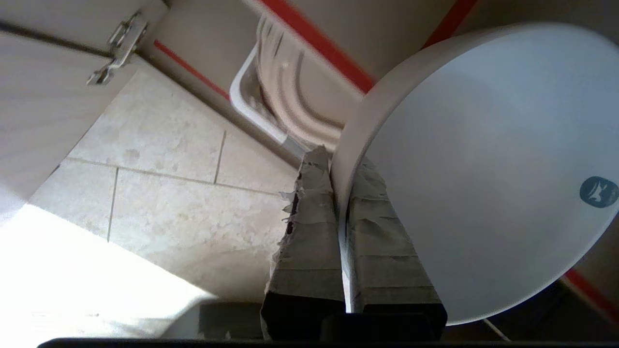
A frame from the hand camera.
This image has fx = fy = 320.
depth check: the point at (541,279) vs the point at (181,129), which is farther
The point at (181,129).
How much is the distance from the point at (103,168) to the point at (525,231)?
Around 66.9 cm.
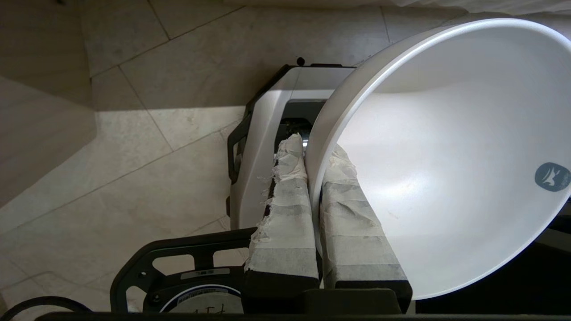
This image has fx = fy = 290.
How much is the distance from the point at (216,137) to the point at (237,98)?
Around 16.5 cm.
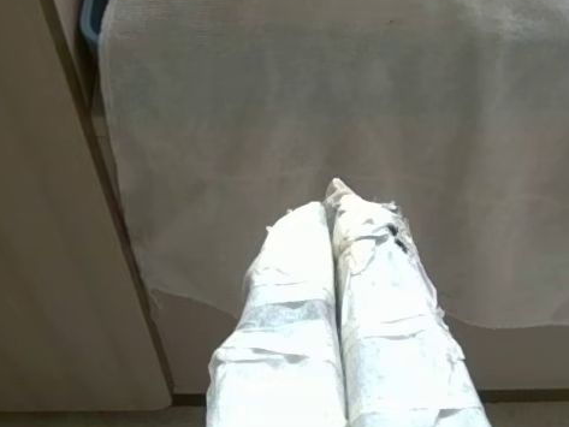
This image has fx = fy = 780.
How much is the distance from the point at (136,28) to the point at (46,366)?
Around 33.5 cm.
